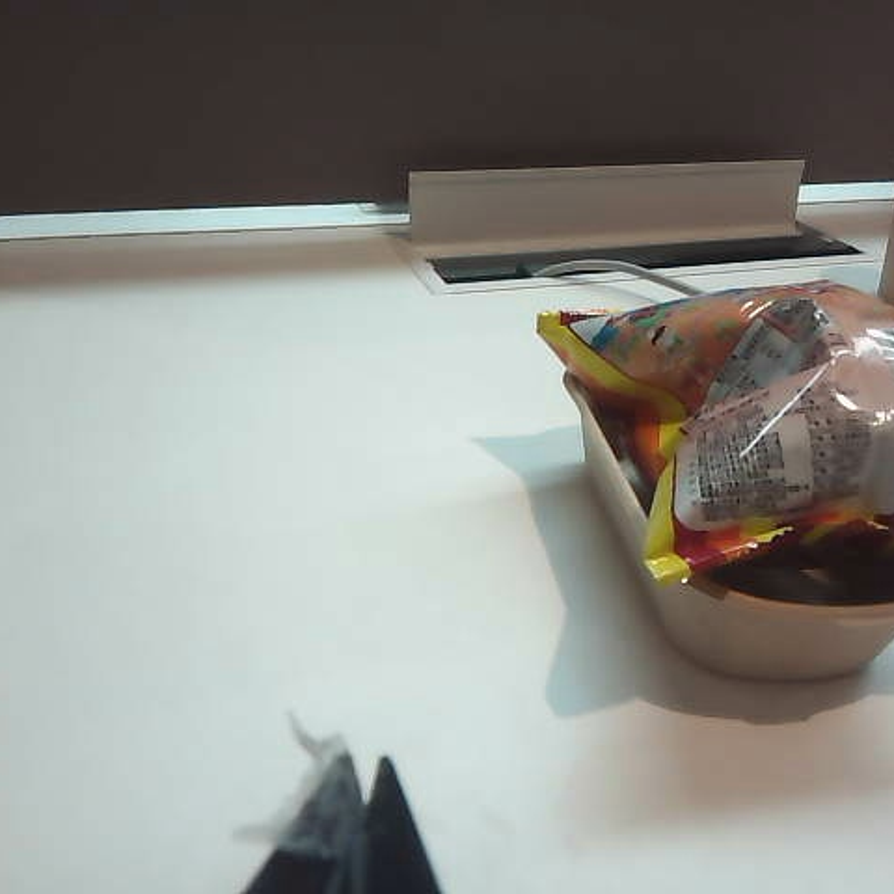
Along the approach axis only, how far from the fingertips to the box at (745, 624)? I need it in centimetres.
Approximately 14.7 centimetres.

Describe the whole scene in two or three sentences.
A pale container holding a shiny, colourful plastic package sits on the right side of a white tabletop. Behind it, a flap stands open over a dark slot in the table, with a light-coloured cable coming out. The dark tips of a gripper are visible at the bottom, and a dark surface fills the background.

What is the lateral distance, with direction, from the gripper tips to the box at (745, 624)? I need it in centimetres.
Something like 10.5 centimetres to the right.

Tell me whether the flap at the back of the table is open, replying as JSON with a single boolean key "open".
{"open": true}

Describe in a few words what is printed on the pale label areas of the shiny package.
Small dark printed text

